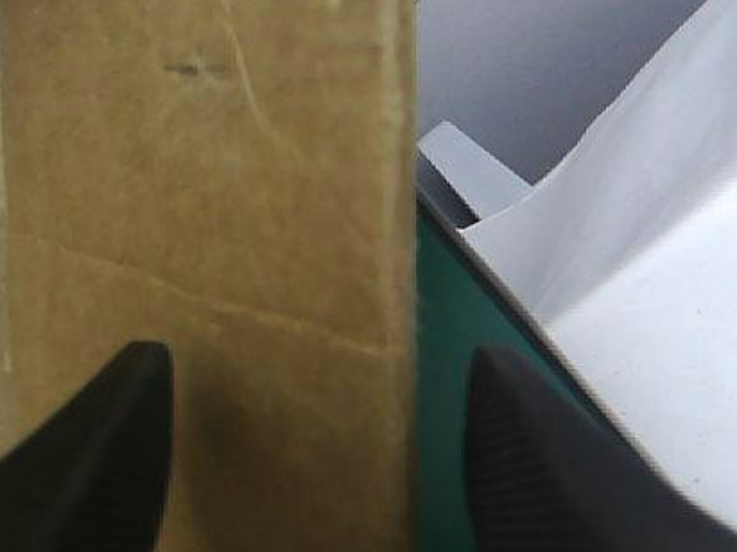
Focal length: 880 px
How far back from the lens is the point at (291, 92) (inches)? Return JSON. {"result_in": 4.2}
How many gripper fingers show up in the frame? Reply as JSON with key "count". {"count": 2}
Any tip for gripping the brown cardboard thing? Squeeze it gently from the sides so the creased cardboard doesn't crush.
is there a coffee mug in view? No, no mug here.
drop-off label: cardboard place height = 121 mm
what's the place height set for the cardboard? 121 mm
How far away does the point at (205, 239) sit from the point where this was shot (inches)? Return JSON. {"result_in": 5.0}
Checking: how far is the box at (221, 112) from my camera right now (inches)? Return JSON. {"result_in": 4.7}
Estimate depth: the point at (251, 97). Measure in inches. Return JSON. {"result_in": 4.5}
